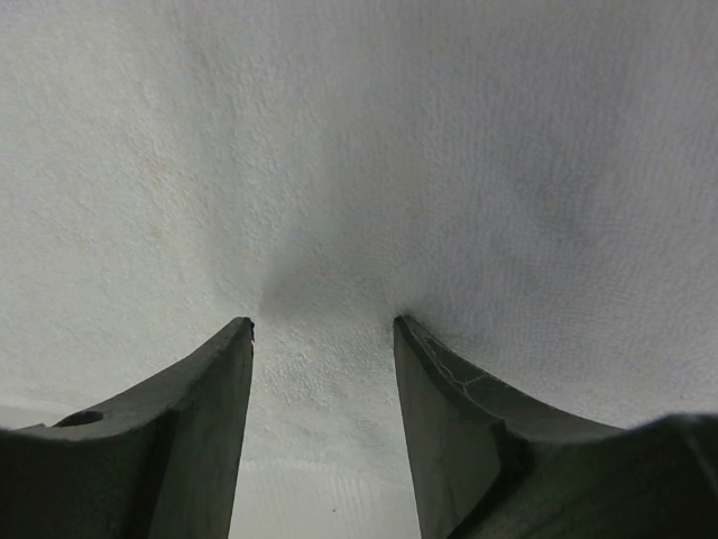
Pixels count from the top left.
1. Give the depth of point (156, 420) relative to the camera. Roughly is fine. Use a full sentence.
Along the camera's viewing axis, point (156, 420) is 7 cm out.
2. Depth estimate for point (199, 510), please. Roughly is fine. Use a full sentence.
The camera's distance to point (199, 510) comes out to 8 cm.
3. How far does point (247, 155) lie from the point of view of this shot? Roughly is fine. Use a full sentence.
The estimated depth of point (247, 155) from the camera is 14 cm.
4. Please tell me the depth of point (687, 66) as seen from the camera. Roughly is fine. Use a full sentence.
As far as I can tell, point (687, 66) is 10 cm from the camera.
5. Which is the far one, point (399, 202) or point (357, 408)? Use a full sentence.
Looking at point (399, 202) and point (357, 408), the one further back is point (357, 408).
